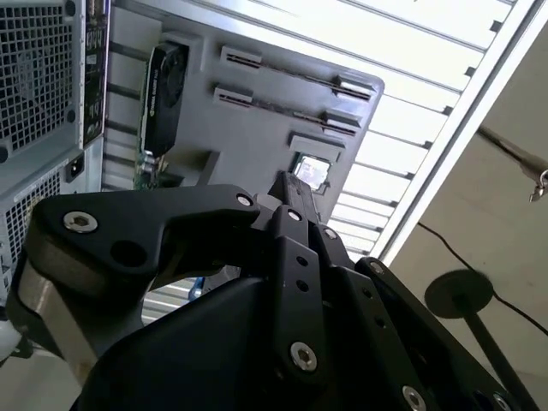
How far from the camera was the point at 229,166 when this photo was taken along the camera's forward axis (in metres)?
0.375

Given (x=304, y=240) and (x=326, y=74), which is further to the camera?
(x=326, y=74)

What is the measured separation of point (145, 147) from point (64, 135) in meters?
0.067

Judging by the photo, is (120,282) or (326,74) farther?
(326,74)

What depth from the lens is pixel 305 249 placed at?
99 mm

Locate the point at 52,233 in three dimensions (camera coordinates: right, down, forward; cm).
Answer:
(-4.2, 0.5, 6.4)

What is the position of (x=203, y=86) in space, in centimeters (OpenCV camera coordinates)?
(-6.8, -11.5, 32.9)

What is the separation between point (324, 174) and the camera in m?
0.367

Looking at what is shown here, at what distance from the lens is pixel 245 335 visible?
0.071 meters

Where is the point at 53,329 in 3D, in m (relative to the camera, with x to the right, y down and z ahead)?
(-0.044, 0.025, 0.067)

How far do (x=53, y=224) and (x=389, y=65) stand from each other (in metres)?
0.333

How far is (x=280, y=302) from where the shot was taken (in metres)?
0.074

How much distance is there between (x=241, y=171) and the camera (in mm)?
378

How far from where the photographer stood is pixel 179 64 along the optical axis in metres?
0.281

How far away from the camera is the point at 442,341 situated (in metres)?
0.090

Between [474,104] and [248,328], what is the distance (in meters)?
0.372

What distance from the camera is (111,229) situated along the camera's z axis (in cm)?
7.2

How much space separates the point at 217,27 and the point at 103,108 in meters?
0.139

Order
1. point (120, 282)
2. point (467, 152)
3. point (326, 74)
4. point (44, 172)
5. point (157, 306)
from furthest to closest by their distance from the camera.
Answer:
point (467, 152), point (157, 306), point (326, 74), point (44, 172), point (120, 282)

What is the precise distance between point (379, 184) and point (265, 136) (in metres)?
0.145

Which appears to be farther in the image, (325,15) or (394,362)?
(325,15)

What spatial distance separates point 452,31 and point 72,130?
354 mm

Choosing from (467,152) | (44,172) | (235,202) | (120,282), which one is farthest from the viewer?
(467,152)
